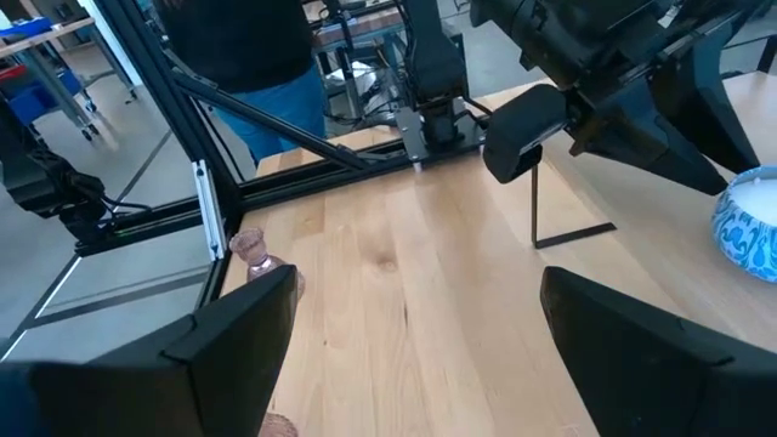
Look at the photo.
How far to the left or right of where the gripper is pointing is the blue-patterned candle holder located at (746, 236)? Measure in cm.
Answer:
That's 16.0 centimetres to the right.
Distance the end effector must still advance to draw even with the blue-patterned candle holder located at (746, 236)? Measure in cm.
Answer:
7.6 centimetres ahead.
